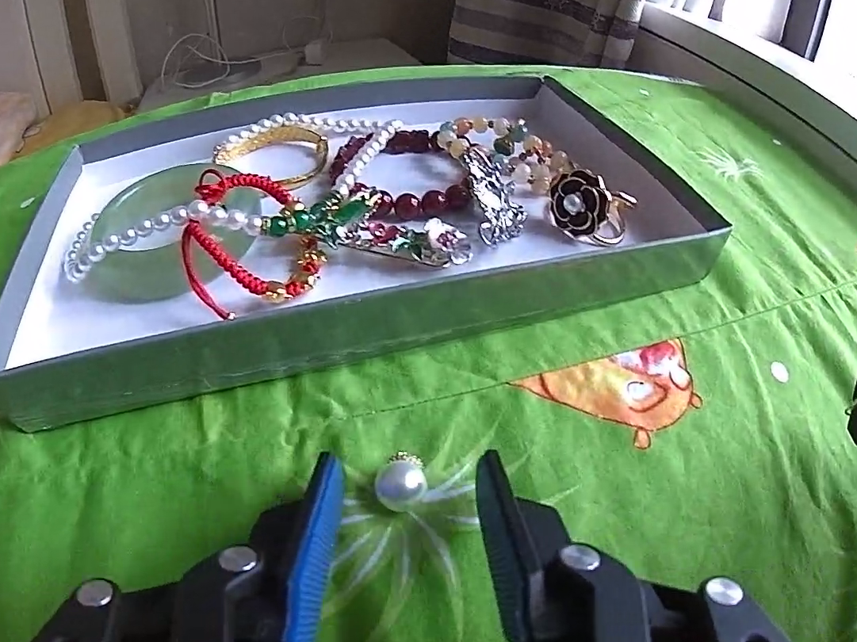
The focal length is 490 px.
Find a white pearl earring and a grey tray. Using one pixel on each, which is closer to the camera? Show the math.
White pearl earring: pixel (400, 485), depth ≈ 12.2 cm
Grey tray: pixel (331, 342), depth ≈ 14.7 cm
Comparison: 12.2 < 14.7
Closer: white pearl earring
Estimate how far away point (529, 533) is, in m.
0.085
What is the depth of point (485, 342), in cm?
16.7
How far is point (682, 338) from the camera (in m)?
0.172
